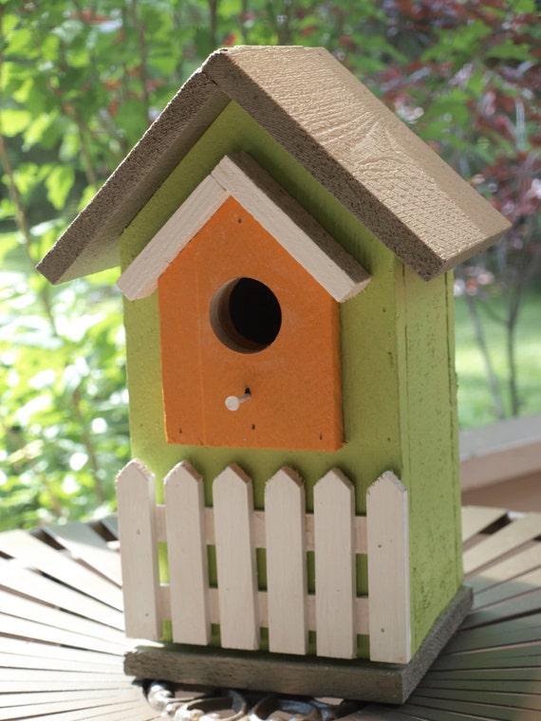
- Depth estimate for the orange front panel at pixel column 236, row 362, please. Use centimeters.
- 68.2 cm, roughly.
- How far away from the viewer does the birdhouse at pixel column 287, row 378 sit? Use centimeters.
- The depth is 67.4 cm.
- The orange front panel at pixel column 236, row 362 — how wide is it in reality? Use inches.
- I'd say 3.1 in.
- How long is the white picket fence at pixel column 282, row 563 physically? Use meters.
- Looks like 0.128 m.
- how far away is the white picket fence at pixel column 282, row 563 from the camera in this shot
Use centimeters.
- Maybe 69.1 cm.
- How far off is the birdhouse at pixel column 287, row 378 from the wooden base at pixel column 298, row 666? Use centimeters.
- Looks like 12.7 cm.
